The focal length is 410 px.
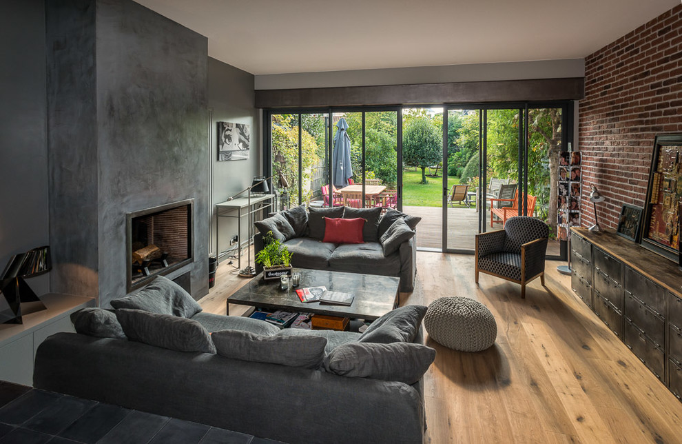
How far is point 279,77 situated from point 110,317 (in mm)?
5451

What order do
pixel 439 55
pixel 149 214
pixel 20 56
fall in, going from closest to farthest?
pixel 20 56 < pixel 149 214 < pixel 439 55

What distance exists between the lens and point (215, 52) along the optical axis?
17.4 feet

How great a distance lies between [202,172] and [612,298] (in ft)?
13.6

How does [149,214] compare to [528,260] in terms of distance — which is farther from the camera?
[528,260]

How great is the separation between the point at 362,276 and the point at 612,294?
2.18 metres

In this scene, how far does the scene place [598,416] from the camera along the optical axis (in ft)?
8.07

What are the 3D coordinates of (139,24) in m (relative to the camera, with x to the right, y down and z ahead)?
(-1.72, -1.68, 3.53)

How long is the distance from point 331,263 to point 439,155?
2.85 metres

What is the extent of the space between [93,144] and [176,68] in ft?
4.31

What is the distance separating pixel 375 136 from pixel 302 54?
185 cm

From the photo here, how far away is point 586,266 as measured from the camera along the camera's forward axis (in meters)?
4.19

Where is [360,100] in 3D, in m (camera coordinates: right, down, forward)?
(0.30, -1.89, 6.43)

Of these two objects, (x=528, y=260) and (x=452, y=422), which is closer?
(x=452, y=422)

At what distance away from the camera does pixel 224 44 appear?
4.86m

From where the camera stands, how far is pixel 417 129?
6.54m

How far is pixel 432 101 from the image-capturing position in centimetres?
614

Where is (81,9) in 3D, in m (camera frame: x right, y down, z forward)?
(-1.93, -1.58, 3.07)

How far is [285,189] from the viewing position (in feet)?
23.4

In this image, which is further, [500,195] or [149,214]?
[500,195]

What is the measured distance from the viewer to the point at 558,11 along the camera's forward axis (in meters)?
3.69

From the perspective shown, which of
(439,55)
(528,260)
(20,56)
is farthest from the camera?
(439,55)

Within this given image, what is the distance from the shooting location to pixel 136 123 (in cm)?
352
